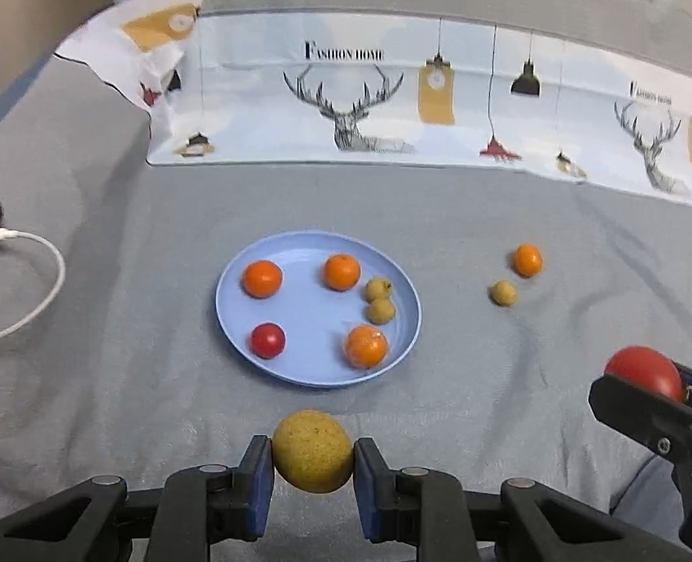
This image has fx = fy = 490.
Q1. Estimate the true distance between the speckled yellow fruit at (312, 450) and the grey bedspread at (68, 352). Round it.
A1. about 31 cm

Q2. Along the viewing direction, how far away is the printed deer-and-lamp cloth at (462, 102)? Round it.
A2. about 79 cm

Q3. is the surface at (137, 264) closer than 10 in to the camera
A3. no

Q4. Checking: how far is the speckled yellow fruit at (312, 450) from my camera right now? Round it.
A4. about 13 cm

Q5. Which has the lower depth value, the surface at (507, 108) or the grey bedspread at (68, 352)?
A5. the grey bedspread at (68, 352)

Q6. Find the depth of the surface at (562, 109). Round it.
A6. about 80 cm

